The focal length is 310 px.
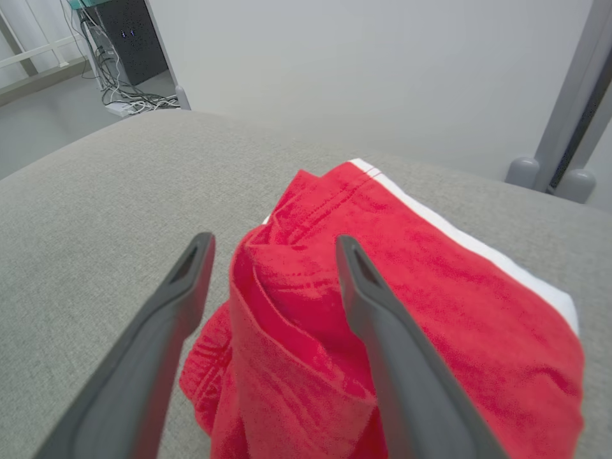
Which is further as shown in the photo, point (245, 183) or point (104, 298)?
point (245, 183)

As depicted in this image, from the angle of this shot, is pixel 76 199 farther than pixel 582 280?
Yes

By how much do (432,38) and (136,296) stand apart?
53.2cm

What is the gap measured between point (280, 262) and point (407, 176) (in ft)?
0.712

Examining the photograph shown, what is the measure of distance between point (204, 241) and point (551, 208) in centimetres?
27.8

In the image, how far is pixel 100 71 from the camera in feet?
5.634

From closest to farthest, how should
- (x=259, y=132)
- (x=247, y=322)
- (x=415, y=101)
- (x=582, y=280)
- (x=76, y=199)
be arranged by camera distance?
(x=247, y=322)
(x=582, y=280)
(x=76, y=199)
(x=259, y=132)
(x=415, y=101)

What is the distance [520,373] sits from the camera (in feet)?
0.383

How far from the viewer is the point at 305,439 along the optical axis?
0.098 metres

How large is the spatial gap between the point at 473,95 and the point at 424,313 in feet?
1.587

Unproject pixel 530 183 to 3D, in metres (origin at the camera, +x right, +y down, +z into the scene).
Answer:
(0.352, -0.072, 0.515)

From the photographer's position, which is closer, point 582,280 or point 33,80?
point 582,280

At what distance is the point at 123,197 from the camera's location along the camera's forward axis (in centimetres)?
29.3

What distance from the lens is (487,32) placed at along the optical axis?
17.25 inches

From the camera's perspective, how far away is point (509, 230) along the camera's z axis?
23.7cm

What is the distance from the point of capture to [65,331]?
0.613ft

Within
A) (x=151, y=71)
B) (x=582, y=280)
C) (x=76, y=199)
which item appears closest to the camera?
(x=582, y=280)

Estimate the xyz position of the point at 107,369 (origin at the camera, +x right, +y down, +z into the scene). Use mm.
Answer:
(-39, 28, 58)

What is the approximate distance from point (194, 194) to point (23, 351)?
0.171 m

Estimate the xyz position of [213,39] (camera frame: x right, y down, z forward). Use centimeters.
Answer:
(-23.5, -48.5, 77.3)

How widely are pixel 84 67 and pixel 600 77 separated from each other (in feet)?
10.321

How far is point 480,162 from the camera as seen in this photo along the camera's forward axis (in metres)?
0.546

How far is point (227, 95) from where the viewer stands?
2.855ft
